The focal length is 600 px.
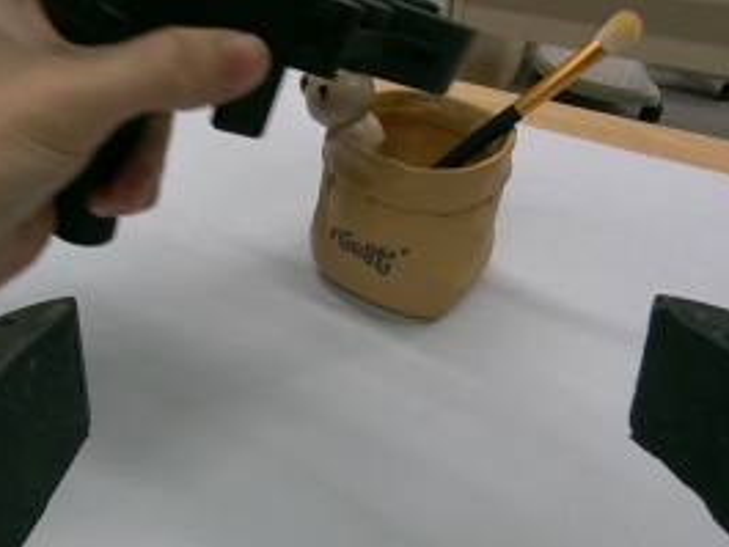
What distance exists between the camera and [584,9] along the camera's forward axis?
4.461 ft

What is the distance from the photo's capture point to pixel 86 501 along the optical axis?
19.3 centimetres

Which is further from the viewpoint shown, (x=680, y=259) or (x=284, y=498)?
(x=680, y=259)

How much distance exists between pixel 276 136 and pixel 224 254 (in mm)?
132

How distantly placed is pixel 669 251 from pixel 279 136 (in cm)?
24.3

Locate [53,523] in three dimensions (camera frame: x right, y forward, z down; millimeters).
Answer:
(-103, 186, 83)

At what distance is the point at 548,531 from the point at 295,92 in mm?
369

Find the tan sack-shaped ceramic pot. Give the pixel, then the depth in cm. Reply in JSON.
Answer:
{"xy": [411, 215], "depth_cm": 23.6}

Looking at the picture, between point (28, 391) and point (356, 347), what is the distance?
189 mm

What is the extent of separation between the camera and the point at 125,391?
9.09 inches

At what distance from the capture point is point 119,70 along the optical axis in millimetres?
140

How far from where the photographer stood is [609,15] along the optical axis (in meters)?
1.34

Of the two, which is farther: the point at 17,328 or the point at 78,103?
the point at 78,103

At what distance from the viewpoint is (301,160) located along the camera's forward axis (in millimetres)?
381

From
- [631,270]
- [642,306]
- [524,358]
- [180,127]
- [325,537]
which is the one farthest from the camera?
[180,127]

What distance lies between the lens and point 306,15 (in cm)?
15.3

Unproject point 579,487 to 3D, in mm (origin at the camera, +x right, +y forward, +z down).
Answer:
(72, 211, 73)

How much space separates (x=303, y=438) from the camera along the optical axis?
21.9 centimetres
